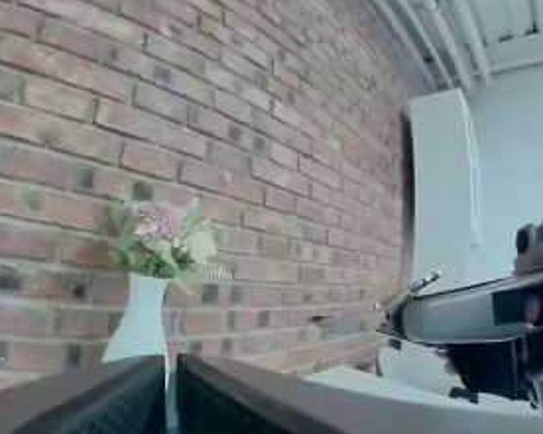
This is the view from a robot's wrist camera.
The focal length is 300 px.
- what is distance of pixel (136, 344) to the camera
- ~36.9 centimeters
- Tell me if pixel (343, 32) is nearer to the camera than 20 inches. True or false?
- false
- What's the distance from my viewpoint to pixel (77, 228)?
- ~40.4 centimeters
